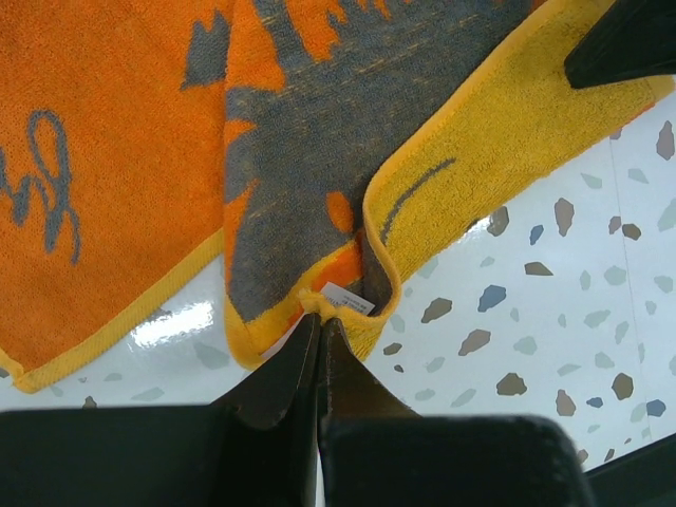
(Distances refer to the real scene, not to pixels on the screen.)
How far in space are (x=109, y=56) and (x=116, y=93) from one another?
14mm

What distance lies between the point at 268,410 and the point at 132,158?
0.476ft

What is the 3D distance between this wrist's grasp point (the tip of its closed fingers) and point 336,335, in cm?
2.7

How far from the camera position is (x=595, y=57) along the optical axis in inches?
5.95

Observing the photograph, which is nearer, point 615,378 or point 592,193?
point 592,193

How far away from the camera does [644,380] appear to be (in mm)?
256

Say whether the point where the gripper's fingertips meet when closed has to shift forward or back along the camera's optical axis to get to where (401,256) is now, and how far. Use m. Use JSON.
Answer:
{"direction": "forward", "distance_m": 0.052}

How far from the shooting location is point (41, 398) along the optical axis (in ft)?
0.630

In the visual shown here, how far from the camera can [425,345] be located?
0.734ft

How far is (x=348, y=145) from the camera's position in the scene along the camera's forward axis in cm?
18.4

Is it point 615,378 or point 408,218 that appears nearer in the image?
point 408,218

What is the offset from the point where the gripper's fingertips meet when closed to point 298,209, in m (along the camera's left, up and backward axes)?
(0.012, 0.045, -0.032)

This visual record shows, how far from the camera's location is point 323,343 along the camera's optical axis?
0.115m

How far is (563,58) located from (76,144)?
0.214 meters

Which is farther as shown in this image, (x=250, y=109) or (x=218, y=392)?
(x=218, y=392)

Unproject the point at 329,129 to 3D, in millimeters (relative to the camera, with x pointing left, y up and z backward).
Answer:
(7, 56, -180)

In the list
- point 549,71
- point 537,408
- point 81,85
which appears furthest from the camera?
point 537,408

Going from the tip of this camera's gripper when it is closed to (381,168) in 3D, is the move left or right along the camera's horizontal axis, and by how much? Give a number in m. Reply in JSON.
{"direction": "right", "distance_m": 0.025}

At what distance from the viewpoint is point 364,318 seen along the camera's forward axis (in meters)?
0.154

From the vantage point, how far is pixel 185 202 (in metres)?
0.184

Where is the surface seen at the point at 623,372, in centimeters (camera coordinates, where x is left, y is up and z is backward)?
(-17.3, -7.1, -25.2)

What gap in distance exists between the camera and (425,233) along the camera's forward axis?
7.93 inches

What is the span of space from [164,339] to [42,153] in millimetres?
95

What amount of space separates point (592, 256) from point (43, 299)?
281mm

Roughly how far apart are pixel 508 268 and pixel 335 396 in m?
0.173

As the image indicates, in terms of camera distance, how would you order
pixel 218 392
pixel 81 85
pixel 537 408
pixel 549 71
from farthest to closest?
1. pixel 537 408
2. pixel 218 392
3. pixel 549 71
4. pixel 81 85

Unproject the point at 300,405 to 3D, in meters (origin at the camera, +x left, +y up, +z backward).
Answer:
(0.008, -0.027, -0.075)
